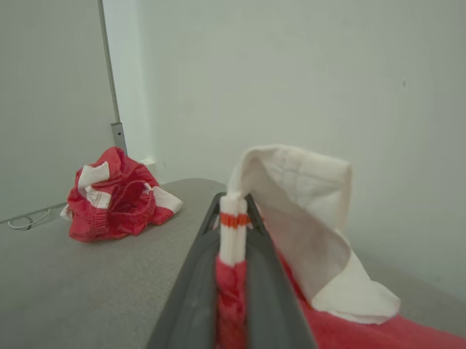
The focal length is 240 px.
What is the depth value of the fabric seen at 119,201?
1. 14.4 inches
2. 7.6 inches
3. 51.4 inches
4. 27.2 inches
1
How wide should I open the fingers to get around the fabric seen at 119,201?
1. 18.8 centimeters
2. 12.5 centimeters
2
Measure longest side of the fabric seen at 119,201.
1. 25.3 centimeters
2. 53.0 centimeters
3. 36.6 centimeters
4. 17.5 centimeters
4
